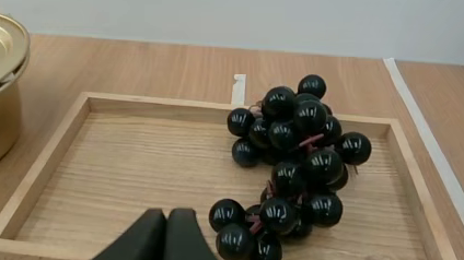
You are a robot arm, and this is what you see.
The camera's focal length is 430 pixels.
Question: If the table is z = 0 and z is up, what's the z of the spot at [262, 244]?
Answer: around 0.027 m

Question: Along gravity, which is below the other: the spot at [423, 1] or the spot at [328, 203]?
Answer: the spot at [328, 203]

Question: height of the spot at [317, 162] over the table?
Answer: around 0.059 m

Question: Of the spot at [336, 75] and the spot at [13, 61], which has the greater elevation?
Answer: the spot at [13, 61]

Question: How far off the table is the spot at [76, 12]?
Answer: around 0.030 m

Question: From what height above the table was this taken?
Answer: around 0.218 m

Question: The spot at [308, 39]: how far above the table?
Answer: around 0.017 m

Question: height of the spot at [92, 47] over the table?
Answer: around 0.000 m

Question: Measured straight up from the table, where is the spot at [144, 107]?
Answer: around 0.018 m

